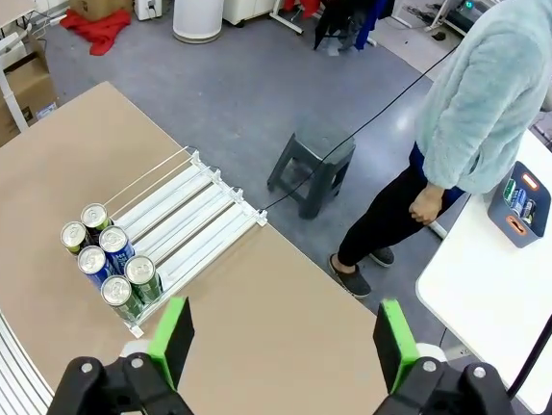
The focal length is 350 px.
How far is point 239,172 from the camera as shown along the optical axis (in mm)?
1947

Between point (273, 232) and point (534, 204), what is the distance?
3.039 ft

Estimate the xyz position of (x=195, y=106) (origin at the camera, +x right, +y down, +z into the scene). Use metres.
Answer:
(-0.518, -0.652, 2.133)

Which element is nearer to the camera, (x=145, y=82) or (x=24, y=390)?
(x=24, y=390)

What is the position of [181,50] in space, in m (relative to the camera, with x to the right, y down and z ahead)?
(-0.726, -1.204, 2.406)

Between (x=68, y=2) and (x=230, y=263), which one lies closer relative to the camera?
(x=230, y=263)

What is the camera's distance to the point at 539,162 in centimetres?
119.2

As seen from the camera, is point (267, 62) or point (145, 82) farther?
point (267, 62)

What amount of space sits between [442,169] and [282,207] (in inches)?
44.56

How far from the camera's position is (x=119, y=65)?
7.254ft

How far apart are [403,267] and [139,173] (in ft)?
5.146

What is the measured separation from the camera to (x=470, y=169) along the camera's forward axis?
0.861 metres

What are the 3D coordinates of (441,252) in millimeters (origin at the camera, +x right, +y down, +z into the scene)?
(445, 120, 851)

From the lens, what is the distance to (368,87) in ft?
8.596

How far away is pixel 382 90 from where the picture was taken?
2638 millimetres

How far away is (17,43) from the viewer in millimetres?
1657

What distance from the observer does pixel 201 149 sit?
1.971 metres

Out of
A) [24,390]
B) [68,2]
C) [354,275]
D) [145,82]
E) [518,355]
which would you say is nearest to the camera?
[24,390]

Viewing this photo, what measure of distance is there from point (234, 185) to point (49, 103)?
1.282 meters

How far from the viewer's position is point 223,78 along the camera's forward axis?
231.8 cm

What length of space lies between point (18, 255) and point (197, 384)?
493mm

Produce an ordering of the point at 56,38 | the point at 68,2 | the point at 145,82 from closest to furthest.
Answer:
the point at 145,82 < the point at 56,38 < the point at 68,2

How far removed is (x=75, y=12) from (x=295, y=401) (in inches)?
135.89
